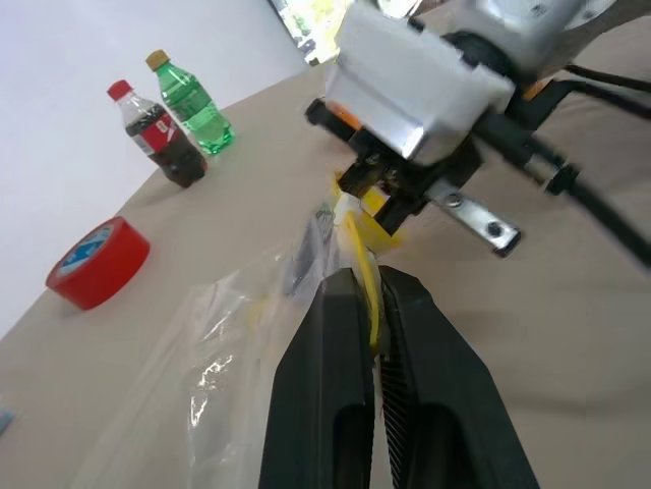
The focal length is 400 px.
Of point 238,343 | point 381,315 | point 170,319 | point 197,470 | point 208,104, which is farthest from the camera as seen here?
point 208,104

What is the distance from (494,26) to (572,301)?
112mm

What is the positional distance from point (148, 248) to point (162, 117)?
0.583ft

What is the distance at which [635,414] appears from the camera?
12.8 cm

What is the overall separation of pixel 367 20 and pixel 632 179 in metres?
0.155

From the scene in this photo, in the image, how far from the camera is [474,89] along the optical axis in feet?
0.376

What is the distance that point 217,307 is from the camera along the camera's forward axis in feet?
1.019

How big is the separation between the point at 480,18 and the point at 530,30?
1.8 cm

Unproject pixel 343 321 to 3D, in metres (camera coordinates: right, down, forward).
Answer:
(0.003, 0.013, 0.072)

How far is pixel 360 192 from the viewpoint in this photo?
171 millimetres

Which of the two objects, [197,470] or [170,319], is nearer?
[197,470]

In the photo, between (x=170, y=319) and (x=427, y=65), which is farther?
(x=170, y=319)

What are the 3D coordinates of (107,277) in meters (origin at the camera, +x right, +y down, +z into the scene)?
(-0.247, 0.034, 0.448)

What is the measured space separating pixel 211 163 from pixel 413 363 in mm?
594

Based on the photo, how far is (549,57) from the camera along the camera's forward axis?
15.0 centimetres

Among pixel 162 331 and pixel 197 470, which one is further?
pixel 162 331

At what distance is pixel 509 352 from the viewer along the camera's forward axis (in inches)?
6.43

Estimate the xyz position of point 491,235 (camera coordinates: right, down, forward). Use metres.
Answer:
(0.059, -0.004, 0.143)

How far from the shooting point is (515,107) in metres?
0.155

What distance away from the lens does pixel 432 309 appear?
0.075 m

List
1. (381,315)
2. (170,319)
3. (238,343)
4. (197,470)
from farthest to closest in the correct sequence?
(170,319), (238,343), (197,470), (381,315)

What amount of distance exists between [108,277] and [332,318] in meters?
0.451

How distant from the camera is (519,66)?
0.496 feet
